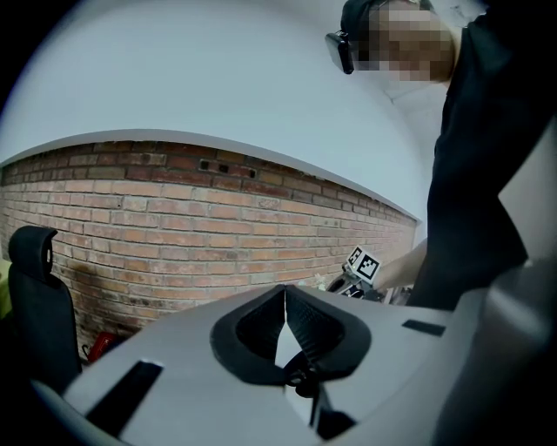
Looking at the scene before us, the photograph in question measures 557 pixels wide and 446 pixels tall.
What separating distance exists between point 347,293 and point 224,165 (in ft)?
2.023

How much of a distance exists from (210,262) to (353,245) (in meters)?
0.914

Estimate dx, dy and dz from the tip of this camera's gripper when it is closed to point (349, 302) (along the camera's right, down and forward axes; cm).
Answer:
(3.8, 0.0, -3.7)

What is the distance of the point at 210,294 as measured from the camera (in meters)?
0.488

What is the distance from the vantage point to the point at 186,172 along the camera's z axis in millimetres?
424

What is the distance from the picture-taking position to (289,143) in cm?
44.3

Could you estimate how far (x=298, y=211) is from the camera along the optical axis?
653mm

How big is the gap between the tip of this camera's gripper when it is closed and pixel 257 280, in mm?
532

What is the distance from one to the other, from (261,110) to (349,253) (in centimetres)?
96.8

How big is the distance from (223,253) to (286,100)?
2.229ft

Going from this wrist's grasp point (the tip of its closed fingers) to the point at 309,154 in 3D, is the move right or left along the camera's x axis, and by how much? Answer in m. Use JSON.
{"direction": "right", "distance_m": 0.109}

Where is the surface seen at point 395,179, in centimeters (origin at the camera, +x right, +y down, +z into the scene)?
(101.6, -38.1, 90.4)

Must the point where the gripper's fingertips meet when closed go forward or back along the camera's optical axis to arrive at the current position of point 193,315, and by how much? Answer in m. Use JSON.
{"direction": "back", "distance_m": 0.052}

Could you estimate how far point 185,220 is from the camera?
1.438 feet

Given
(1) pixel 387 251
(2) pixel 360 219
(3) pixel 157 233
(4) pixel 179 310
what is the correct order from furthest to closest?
1. (1) pixel 387 251
2. (2) pixel 360 219
3. (4) pixel 179 310
4. (3) pixel 157 233

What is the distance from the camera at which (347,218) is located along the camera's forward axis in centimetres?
82.4

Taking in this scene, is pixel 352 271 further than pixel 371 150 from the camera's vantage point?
No

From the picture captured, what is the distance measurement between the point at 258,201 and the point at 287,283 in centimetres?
44.6

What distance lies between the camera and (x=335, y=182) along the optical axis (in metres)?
0.680

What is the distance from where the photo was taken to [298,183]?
2.098 ft

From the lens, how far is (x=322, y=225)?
2.389 feet

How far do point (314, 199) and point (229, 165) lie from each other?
1.485 ft

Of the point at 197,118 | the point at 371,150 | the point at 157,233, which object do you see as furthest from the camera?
the point at 371,150

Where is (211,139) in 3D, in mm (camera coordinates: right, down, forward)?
(-222, -266, 354)

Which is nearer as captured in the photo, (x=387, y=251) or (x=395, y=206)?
(x=395, y=206)

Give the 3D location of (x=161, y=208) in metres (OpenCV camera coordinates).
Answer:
(-0.446, -0.051, 0.393)
